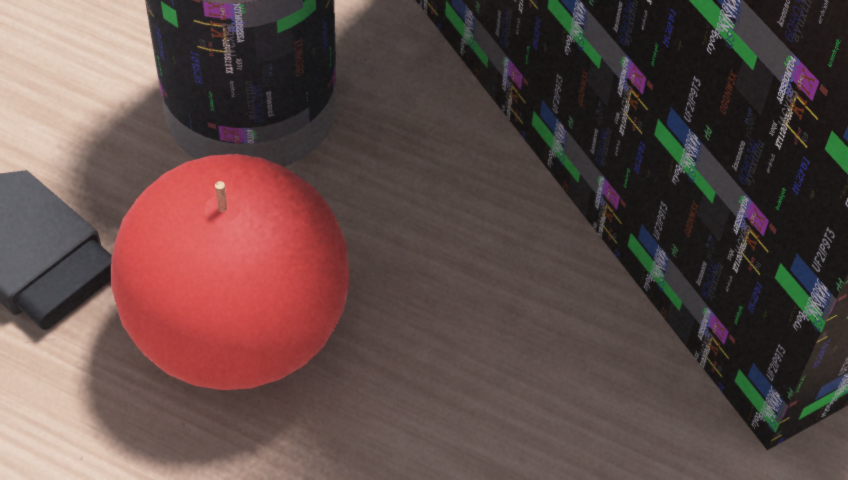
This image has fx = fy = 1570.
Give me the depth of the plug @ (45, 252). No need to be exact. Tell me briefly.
Roughly 46 centimetres.
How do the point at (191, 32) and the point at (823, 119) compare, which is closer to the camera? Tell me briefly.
The point at (823, 119), it seems.
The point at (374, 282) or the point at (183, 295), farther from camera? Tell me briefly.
I think the point at (374, 282).
